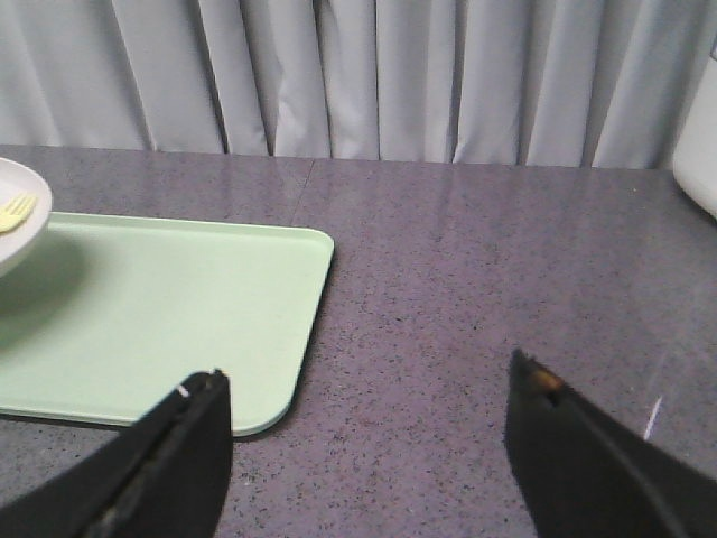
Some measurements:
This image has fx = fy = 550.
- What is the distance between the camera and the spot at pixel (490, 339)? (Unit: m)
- The camera is 0.451 meters from the spot at pixel (490, 339).
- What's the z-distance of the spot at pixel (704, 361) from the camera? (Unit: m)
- 0.431 meters.
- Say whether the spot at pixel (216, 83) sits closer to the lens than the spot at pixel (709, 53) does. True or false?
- False.
